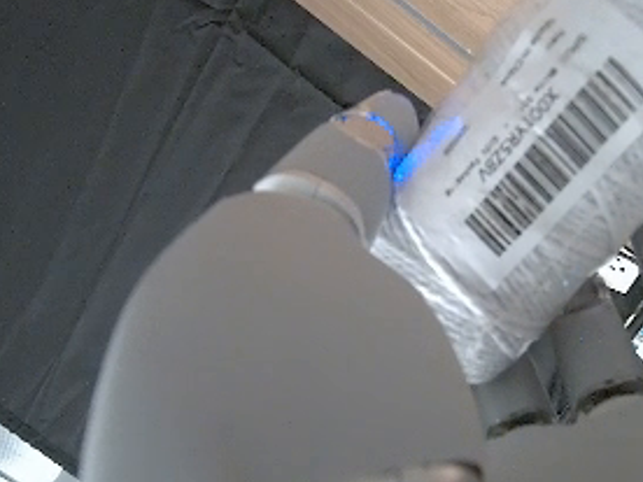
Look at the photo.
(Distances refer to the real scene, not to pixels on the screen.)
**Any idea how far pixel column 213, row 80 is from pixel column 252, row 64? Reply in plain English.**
Somewhere around 67 millimeters.

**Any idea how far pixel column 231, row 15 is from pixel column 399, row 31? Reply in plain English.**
Somewhere around 378 millimeters.

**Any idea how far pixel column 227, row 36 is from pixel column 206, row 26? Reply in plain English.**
Somewhere around 34 millimeters.

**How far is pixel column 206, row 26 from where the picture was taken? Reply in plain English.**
Roughly 842 millimeters from the viewpoint.

